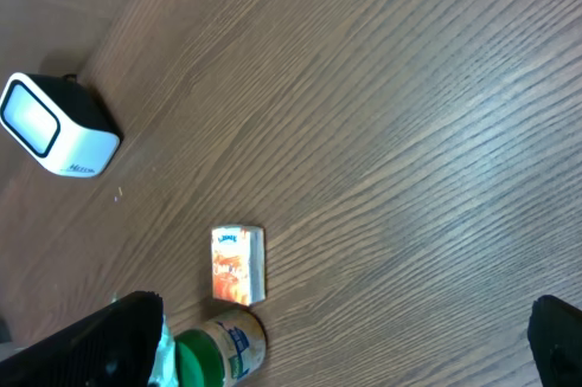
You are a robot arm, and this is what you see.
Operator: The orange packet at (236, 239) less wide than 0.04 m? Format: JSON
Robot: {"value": false}
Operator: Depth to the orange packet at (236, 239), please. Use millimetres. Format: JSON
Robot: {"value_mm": 382}
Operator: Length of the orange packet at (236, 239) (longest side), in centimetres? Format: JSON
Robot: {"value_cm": 7.7}
